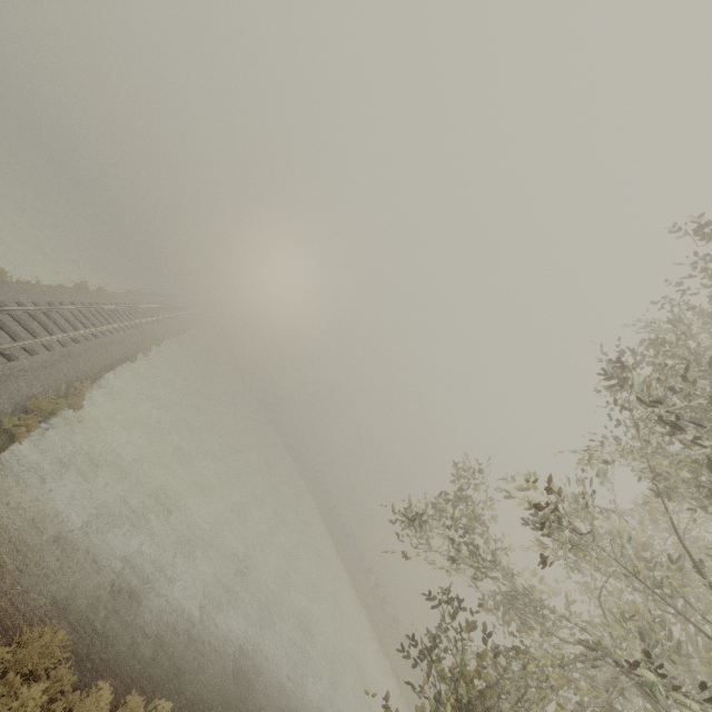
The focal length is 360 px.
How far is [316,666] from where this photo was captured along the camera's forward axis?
16672 millimetres

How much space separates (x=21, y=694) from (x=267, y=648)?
407 inches

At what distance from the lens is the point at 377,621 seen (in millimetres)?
28562

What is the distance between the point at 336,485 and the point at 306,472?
2218 cm

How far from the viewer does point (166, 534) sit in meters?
14.3

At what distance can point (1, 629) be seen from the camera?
23.2 feet

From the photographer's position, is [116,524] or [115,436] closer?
[116,524]

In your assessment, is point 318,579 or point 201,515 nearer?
point 201,515

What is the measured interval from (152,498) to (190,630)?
19.3 feet

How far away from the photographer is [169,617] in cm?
1110

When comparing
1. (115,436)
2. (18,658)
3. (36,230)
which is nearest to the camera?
(18,658)

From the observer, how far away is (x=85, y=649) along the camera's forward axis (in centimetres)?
819

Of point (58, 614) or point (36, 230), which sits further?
point (36, 230)

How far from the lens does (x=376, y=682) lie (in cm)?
2158

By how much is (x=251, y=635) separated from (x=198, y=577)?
3139 millimetres

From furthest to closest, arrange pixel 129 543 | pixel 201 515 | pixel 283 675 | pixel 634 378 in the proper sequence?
pixel 201 515 > pixel 283 675 > pixel 129 543 > pixel 634 378

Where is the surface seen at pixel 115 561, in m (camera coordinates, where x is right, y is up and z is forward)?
(-7.39, -6.30, 10.92)

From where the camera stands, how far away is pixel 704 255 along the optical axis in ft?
18.5

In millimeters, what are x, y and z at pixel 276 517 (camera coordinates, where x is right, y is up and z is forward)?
(-6305, -12831, 28219)
